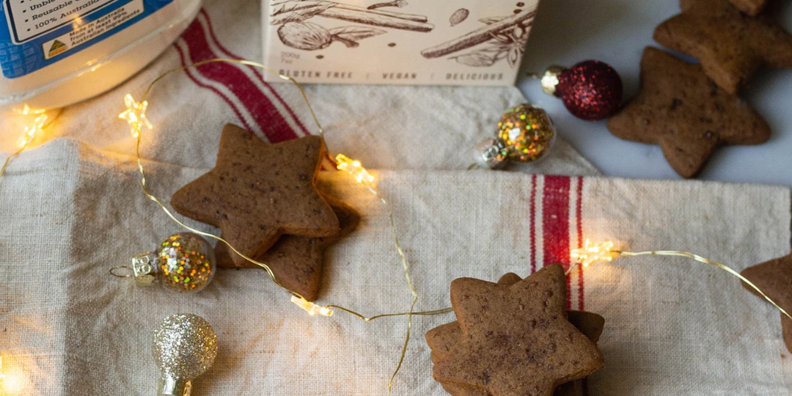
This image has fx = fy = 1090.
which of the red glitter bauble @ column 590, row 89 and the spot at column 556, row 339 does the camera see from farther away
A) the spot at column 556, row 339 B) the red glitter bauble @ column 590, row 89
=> B
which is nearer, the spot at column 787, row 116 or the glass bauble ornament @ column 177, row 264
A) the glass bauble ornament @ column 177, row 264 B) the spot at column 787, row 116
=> A
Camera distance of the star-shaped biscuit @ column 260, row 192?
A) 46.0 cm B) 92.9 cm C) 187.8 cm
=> A
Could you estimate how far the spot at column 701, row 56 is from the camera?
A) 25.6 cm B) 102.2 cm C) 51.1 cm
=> C
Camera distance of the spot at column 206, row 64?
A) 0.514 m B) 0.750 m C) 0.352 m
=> A
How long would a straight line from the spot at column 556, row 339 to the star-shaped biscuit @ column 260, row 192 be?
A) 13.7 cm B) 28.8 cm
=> A
